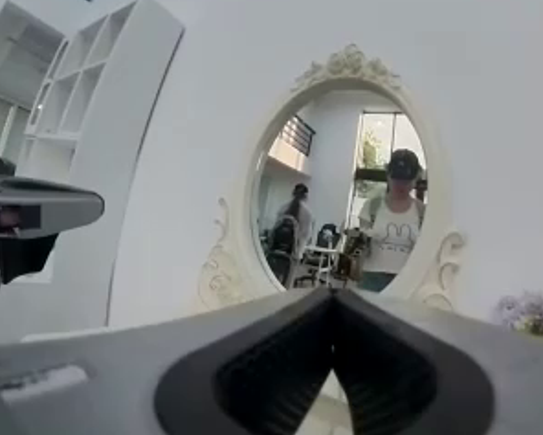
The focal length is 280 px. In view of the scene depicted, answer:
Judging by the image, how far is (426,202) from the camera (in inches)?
20.57

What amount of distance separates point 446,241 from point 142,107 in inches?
46.81

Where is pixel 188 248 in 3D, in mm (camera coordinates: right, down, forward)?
(-256, 99, 884)

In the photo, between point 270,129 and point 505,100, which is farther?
point 270,129

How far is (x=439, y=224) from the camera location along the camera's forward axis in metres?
0.506

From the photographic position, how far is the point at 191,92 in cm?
98.9

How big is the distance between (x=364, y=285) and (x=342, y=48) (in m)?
0.607

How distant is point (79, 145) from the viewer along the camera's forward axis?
92.7 cm

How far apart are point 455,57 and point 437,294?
1.853 ft

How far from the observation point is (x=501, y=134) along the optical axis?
0.448 meters

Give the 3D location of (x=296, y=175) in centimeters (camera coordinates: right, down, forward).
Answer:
(6.4, -11.1, 73.4)

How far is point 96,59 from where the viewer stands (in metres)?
1.099

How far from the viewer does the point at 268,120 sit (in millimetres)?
744

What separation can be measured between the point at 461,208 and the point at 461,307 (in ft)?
0.675

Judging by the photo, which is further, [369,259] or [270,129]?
[270,129]

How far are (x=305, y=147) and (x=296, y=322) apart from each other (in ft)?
2.204

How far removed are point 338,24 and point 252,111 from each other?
1.250ft

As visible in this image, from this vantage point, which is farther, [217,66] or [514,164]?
[217,66]

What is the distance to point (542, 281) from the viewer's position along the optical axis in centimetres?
40.1

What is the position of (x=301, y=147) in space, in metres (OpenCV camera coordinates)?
(0.079, -0.187, 0.732)

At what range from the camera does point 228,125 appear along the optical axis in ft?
2.814
